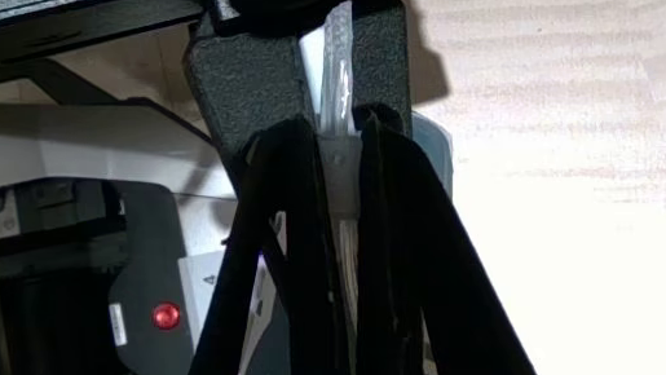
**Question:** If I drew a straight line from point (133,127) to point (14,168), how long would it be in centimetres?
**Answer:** 13.7 centimeters

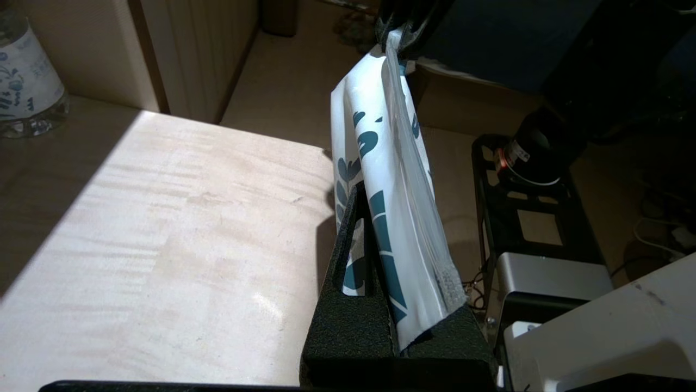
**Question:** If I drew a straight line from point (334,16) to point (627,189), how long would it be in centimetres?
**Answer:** 188.3 centimeters

